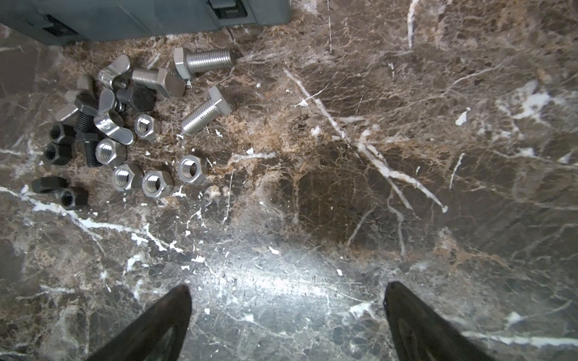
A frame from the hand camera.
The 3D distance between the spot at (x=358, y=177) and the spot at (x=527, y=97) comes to 134 millimeters.
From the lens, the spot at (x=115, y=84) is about 208 millimeters away.
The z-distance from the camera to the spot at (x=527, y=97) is 152 millimeters.
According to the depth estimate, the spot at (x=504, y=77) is 155 millimeters from the camera.
